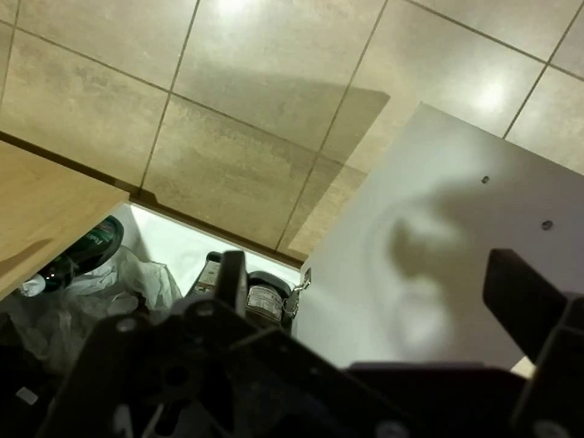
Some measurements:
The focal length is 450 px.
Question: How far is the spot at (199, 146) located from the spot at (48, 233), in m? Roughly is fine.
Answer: 0.41 meters

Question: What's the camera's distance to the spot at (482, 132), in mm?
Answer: 536 millimeters or so.

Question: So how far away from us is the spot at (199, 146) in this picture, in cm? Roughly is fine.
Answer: Depth: 101 centimeters.

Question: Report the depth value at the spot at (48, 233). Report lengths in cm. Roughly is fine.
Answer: The camera is 69 centimeters from the spot at (48, 233).

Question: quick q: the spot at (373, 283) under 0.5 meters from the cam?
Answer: nope

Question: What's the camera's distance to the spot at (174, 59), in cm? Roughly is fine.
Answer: I'd say 95 centimeters.

